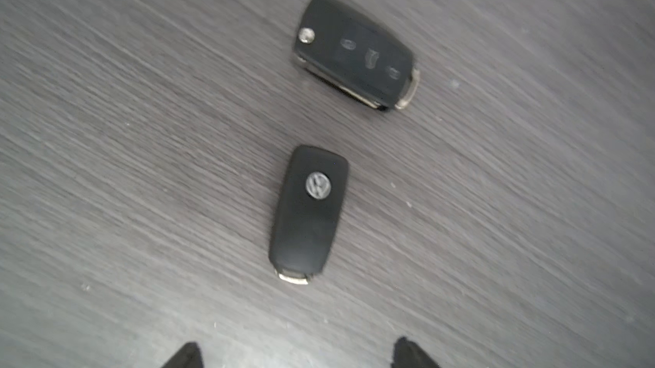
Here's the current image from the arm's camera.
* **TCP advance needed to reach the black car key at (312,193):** 5.7 cm
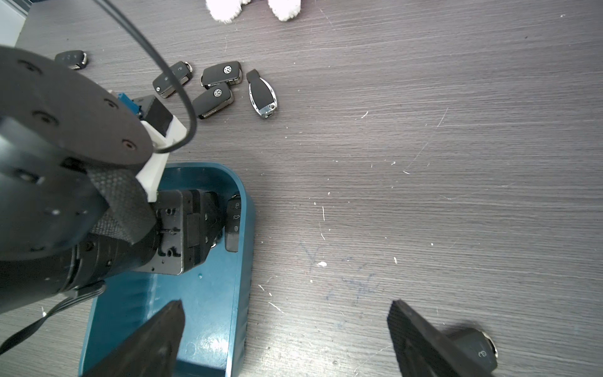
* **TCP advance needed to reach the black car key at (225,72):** 30.6 cm
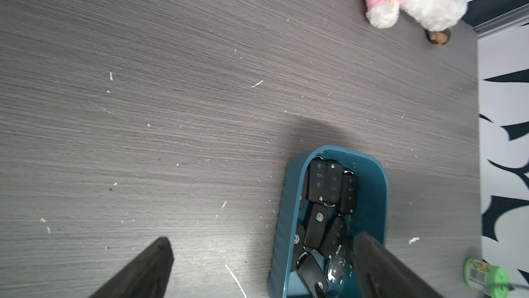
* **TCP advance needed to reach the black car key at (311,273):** 11.0 cm
